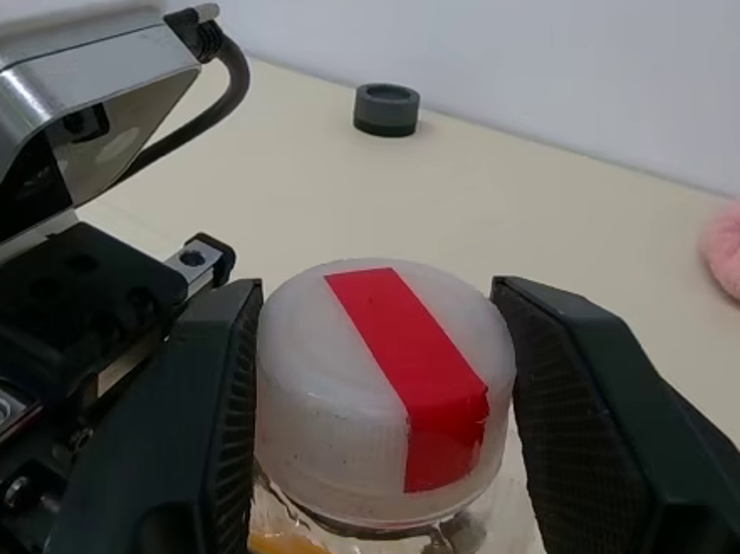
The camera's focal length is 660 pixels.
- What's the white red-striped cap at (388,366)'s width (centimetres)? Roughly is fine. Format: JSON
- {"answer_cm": 3}
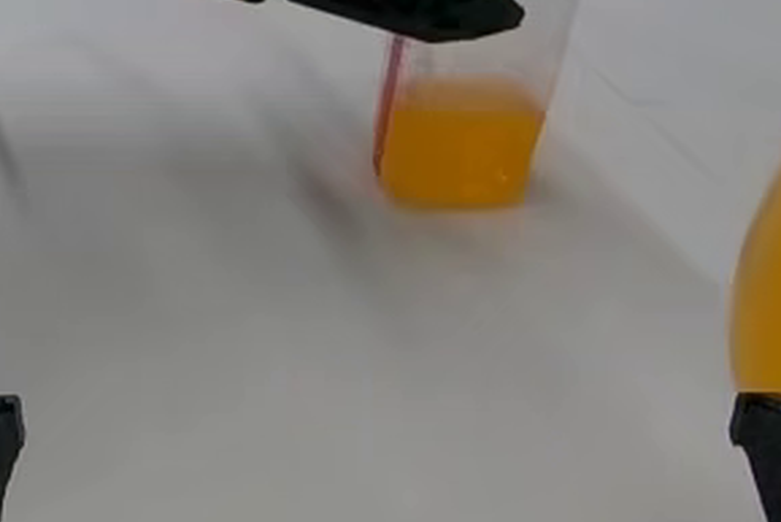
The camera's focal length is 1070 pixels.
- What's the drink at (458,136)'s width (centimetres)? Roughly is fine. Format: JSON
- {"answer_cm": 5}
